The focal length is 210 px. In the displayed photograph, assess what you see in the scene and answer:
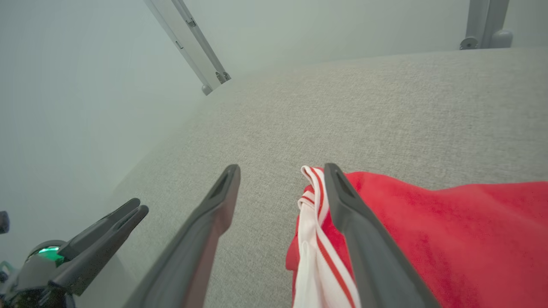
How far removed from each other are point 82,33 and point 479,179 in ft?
2.73

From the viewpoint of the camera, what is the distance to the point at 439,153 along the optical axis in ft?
0.61

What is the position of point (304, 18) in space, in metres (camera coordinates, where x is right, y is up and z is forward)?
(0.089, 0.381, 0.583)

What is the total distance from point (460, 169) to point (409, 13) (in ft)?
1.55

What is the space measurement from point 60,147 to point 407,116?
721mm

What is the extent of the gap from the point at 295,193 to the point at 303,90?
21.4cm

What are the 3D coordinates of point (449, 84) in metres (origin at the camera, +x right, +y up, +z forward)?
(0.204, 0.080, 0.235)

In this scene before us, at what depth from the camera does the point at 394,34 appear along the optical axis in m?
0.51

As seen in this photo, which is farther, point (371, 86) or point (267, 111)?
point (267, 111)

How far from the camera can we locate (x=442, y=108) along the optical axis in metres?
0.22

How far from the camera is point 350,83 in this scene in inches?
12.80

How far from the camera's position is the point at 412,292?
0.05 metres

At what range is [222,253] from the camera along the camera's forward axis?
217 mm

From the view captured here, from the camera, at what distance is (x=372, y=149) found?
22.0 centimetres

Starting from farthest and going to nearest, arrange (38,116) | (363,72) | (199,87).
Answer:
(199,87)
(38,116)
(363,72)

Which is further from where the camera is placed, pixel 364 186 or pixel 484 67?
pixel 484 67

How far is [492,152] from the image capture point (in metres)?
0.17

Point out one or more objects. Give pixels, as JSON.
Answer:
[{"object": "garment", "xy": [428, 222]}]
